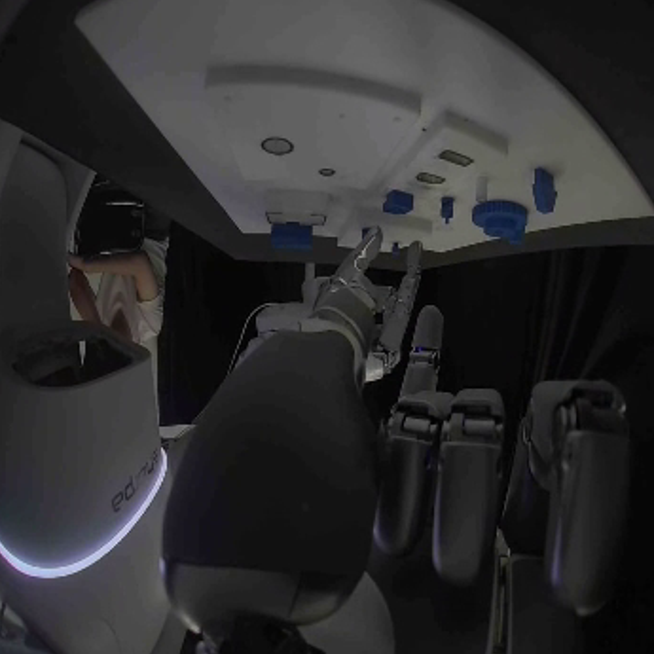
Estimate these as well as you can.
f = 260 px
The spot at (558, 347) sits 79.7 cm from the camera.
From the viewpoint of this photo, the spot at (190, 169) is 20.8 cm away.
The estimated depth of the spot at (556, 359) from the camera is 80.6 cm.
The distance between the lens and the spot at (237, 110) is 12.3 cm.
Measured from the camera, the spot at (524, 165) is 14.1 cm away.
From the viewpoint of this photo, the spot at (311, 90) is 11.0 cm away.
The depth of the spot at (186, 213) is 32.1 cm.
